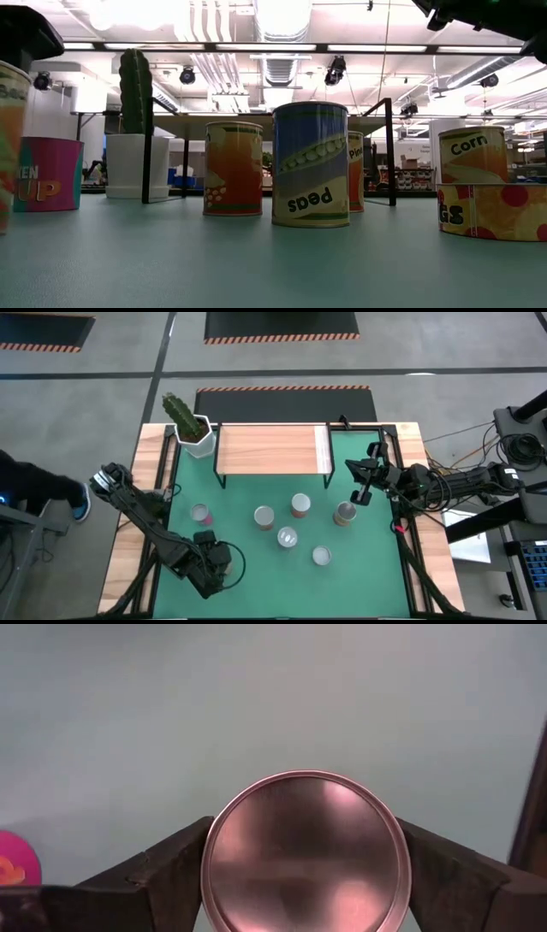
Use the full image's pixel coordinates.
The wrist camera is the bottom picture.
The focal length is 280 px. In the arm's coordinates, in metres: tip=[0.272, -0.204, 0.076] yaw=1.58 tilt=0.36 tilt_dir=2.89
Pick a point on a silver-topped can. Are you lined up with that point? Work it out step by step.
Silver-topped can: pixel (305, 854)
Going straight down, the gripper lands at: (301, 829)
Gap right in the picture: about -0.002 m
Gap up in the picture: about -0.006 m
Picture right, in the arm's axes = (cos(yaw), sin(yaw)) = (cos(1.58), sin(1.58)) = (-0.009, 1.000)
Picture up, in the arm's axes = (-sin(yaw), cos(yaw)) = (-1.000, -0.009)
Move = gap right * picture right + gap up * picture up = -0.002 * (-0.009, 1.000) + (-0.006) * (-1.000, -0.009) = (0.006, -0.002) m
Goal = tip + move = (0.272, -0.204) + (0.006, -0.002) = (0.278, -0.206) m
Length of the move = sqrt(0.006^2 + (-0.002)^2) = 0.006 m
Lined up (within 0.02 m)? 0.006 < 0.02, so yes
